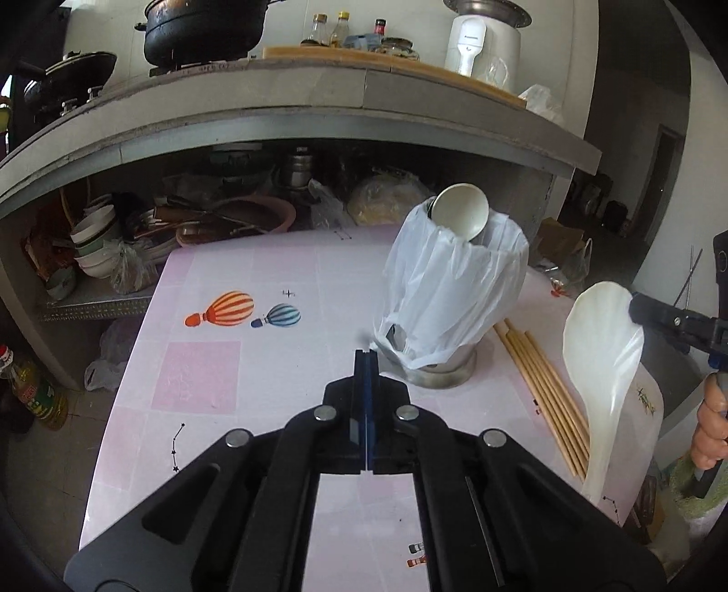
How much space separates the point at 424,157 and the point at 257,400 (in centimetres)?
90.7

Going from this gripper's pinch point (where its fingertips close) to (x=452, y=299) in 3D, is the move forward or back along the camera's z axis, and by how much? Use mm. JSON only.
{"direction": "forward", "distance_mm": 66}

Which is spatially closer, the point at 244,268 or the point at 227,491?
the point at 227,491

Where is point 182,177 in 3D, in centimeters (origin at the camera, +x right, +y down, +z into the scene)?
(-51.6, -31.6, 61.6)

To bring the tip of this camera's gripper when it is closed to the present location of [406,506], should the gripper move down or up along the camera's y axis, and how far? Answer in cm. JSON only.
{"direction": "down", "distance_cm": 14.2}

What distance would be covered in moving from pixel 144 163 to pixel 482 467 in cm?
106.4

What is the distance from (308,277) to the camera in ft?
1.302

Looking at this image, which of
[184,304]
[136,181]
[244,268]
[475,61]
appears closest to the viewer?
[184,304]

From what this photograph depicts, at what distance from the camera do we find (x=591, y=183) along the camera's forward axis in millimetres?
3126

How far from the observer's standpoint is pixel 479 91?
323 mm

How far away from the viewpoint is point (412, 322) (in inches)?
8.72

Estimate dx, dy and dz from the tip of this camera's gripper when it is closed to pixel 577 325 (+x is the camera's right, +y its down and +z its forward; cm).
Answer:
(13.7, -1.1, 1.1)

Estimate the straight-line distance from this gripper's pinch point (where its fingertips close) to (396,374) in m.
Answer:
0.170

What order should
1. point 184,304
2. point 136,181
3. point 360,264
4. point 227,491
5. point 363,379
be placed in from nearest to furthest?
point 227,491, point 363,379, point 184,304, point 360,264, point 136,181

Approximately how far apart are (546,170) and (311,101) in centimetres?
52.0

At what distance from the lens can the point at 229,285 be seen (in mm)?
361

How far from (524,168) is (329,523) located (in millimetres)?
662

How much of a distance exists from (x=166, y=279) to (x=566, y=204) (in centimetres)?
475.2

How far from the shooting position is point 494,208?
1.975 feet

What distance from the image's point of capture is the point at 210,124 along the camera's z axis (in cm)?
29.8

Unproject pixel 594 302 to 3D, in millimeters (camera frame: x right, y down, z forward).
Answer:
(148, 8, 136)

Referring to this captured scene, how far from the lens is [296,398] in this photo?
0.825 ft

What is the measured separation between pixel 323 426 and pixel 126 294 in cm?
66.2

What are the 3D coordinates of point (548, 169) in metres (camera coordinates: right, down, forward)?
(0.418, -0.274, 0.495)

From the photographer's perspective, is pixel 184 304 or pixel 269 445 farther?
pixel 184 304

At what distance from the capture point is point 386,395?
91mm

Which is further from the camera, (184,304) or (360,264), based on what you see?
(360,264)
